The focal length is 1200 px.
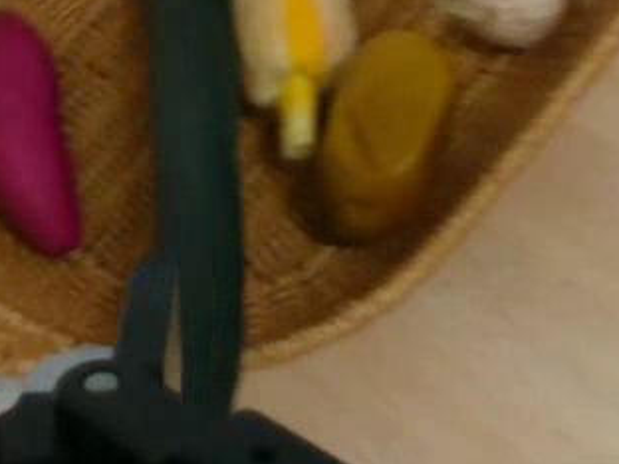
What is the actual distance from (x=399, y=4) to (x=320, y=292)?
151 mm

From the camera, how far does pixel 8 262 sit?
1.690 feet

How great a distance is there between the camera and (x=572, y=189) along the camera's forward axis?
1.755 feet

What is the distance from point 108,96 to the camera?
22.03 inches

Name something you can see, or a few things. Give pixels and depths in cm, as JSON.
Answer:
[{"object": "cucumber", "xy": [195, 131], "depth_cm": 46.4}]

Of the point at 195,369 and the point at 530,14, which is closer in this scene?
the point at 195,369

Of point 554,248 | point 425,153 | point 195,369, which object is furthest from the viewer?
point 554,248

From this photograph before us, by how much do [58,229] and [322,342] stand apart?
136 mm

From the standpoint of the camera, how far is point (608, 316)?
0.513 metres

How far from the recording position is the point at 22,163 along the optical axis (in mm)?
503

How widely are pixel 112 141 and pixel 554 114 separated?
204mm

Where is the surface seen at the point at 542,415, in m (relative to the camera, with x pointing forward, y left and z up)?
(0.498, -0.093, -0.074)

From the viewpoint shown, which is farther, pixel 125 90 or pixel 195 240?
pixel 125 90

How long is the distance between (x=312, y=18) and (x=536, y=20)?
0.325 feet

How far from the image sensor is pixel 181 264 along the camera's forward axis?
16.76 inches

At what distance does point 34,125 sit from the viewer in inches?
20.08

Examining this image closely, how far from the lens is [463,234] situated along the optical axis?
45.6cm

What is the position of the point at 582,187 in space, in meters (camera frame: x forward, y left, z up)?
(0.535, -0.119, 0.020)
